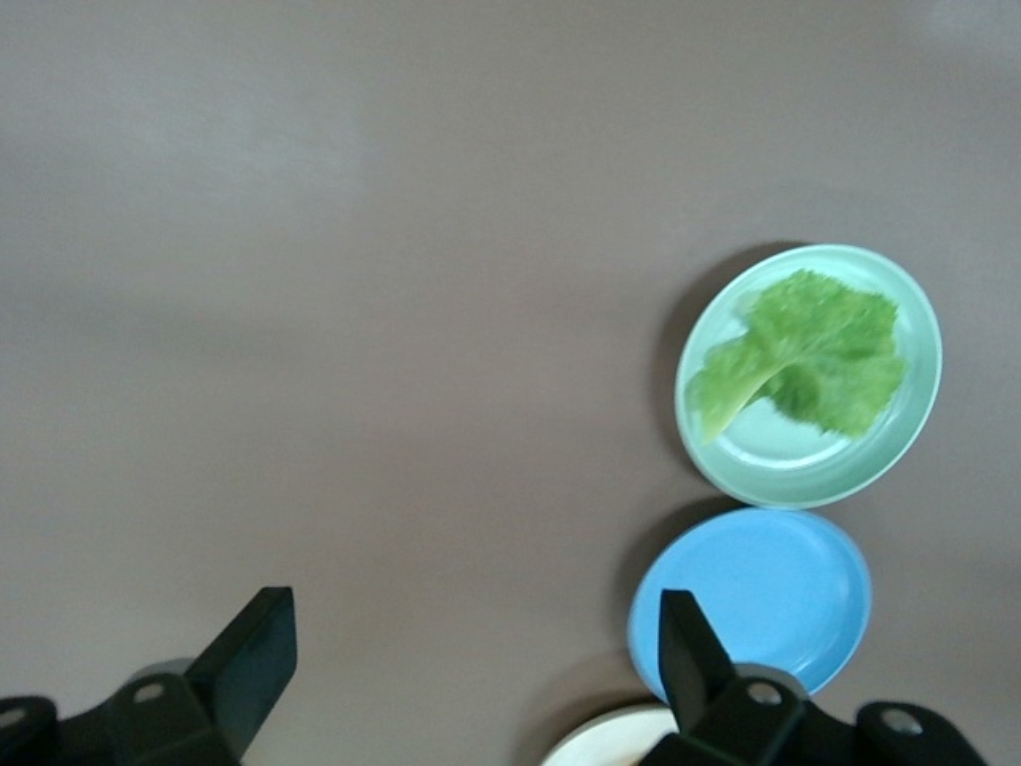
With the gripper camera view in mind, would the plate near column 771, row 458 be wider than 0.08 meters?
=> yes
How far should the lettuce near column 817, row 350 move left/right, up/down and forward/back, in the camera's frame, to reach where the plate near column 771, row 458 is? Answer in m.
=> 0.021 meters to the left; 0.083 meters down; 0.032 meters forward
